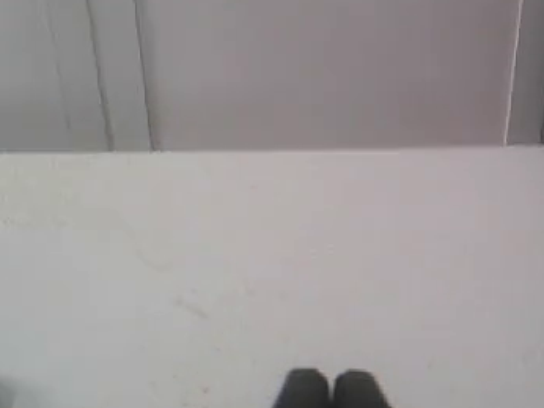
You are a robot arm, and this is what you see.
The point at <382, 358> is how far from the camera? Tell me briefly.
It's roughly 18.2 inches from the lens.
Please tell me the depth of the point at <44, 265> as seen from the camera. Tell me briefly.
The camera is 22.3 inches from the point at <44, 265>.
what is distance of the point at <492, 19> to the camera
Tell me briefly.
It's roughly 38.1 inches from the lens.
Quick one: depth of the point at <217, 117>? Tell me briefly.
Estimated at 40.4 inches.
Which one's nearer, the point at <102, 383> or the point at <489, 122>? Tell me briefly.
The point at <102, 383> sits closer.
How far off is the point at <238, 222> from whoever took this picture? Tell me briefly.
Its depth is about 24.4 inches.
